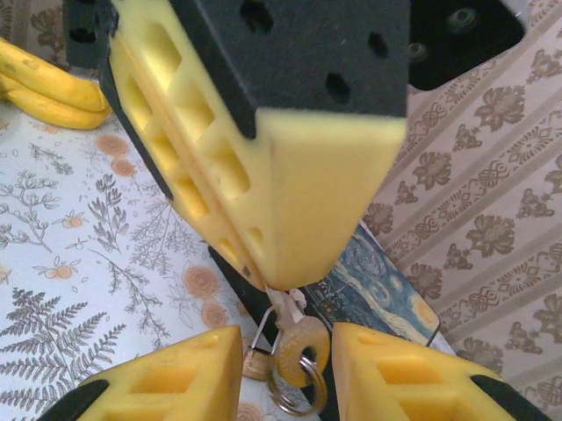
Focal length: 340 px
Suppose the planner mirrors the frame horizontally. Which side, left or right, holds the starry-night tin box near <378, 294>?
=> left
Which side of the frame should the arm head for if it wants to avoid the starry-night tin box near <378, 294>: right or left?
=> left
